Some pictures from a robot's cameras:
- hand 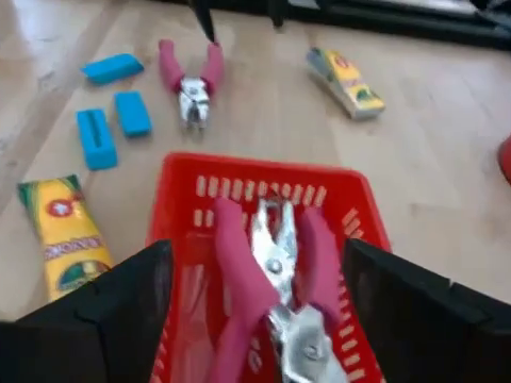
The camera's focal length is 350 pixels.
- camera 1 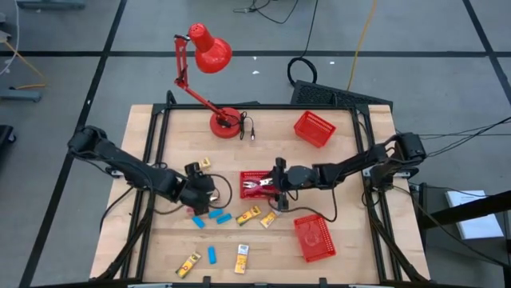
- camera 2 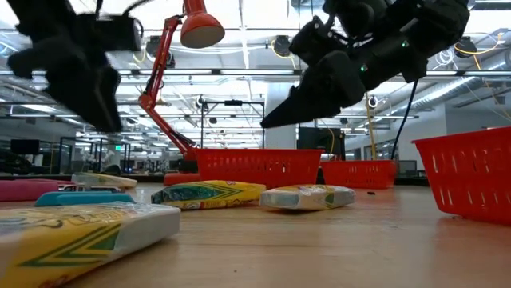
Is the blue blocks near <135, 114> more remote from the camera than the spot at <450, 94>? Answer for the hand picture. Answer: nope
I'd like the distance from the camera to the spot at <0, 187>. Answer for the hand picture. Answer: approx. 21.3 centimetres
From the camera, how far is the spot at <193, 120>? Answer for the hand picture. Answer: approx. 28.4 centimetres
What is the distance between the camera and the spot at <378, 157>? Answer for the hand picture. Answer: approx. 30.5 centimetres
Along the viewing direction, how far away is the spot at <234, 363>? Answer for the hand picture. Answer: approx. 14.5 centimetres
